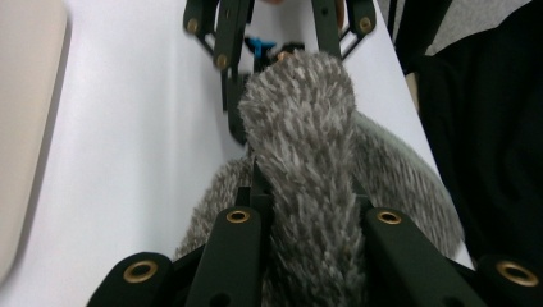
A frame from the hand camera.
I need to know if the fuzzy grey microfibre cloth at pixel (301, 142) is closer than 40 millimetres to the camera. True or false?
False.
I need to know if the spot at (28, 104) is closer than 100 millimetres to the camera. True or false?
False.
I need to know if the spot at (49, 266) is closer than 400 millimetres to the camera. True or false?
True.
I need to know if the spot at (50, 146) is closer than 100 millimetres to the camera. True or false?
False.
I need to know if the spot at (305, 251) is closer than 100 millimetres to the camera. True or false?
True.
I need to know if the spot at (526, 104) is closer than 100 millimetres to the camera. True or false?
False.
